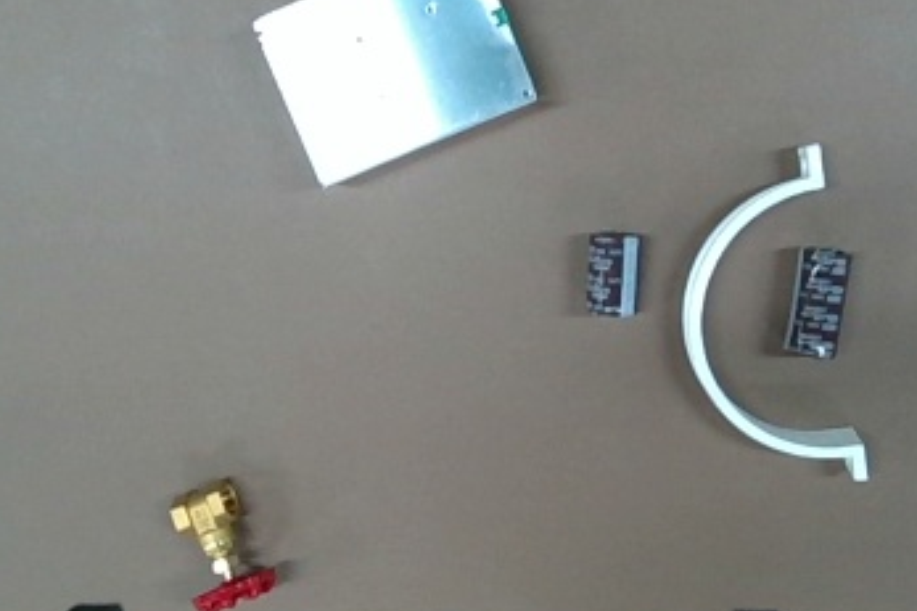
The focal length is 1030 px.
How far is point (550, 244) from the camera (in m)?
0.613
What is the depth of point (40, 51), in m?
0.606
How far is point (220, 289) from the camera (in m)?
0.623
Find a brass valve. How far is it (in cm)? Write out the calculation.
Location: (210, 509)
Endpoints: (196, 489), (240, 599)
Size in the image = sqrt((240 - 196)^2 + (599 - 489)^2) = 118 px
Actual size: about 7.2 cm
Depth = focal length * actual size / size in the image = 1030 * 7.2 / 118 = 62.8 cm
